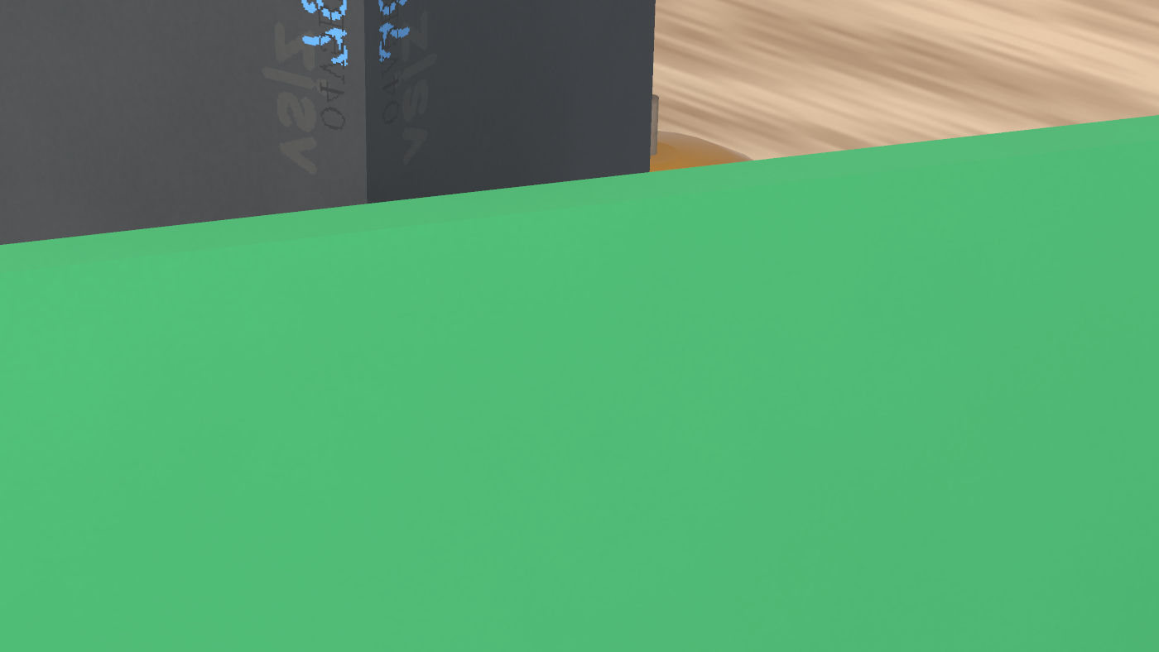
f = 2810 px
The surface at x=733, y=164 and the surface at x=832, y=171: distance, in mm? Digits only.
12
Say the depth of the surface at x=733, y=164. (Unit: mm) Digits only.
331
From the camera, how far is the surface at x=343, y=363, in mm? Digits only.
319
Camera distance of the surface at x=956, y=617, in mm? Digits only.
363
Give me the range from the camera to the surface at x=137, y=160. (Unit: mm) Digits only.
343
